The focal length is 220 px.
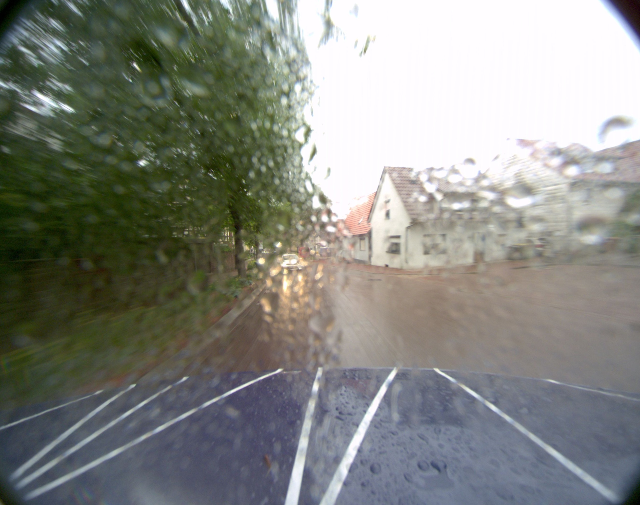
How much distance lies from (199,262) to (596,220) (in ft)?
102

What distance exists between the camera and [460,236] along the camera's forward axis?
14.3 meters

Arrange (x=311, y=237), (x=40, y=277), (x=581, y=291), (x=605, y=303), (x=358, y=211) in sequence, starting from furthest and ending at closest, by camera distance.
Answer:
(x=311, y=237) → (x=358, y=211) → (x=581, y=291) → (x=605, y=303) → (x=40, y=277)

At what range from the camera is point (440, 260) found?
1419 centimetres

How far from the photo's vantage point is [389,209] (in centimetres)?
1614

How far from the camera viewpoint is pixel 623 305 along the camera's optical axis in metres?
5.62

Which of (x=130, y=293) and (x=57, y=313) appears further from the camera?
(x=130, y=293)

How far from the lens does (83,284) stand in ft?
23.1

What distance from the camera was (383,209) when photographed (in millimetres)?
16789

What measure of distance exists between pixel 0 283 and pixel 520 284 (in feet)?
48.4

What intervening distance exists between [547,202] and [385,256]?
13431 millimetres

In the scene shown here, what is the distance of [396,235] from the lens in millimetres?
15086

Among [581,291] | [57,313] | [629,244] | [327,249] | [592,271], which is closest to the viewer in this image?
[57,313]

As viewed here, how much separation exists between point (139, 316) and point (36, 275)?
221 cm

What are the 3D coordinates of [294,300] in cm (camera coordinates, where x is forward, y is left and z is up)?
(790, 96, -160)

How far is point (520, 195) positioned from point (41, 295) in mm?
27022

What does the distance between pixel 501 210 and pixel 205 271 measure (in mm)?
22330

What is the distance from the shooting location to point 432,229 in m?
13.9

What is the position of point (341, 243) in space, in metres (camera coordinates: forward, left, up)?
(27.86, -2.47, 1.44)

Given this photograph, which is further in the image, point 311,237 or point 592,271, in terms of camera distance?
point 311,237

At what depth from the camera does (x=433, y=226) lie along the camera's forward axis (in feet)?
45.5

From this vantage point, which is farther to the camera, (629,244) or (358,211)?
(358,211)

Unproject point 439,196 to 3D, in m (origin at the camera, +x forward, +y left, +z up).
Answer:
(14.19, -7.49, 3.70)
